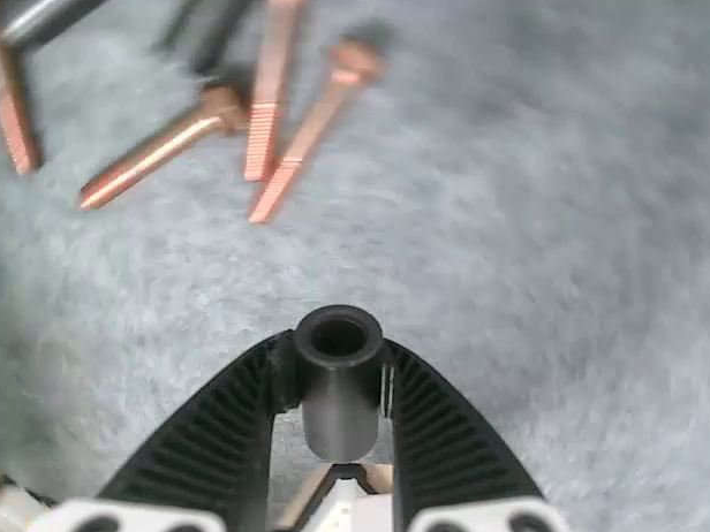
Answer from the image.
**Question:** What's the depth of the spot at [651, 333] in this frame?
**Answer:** Close to 23.0 cm.

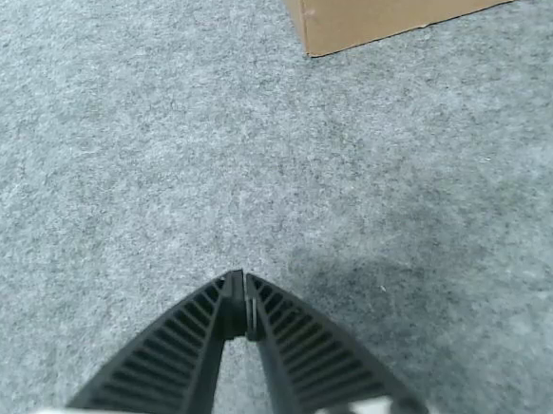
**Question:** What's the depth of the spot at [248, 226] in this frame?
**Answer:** Close to 20.3 cm.

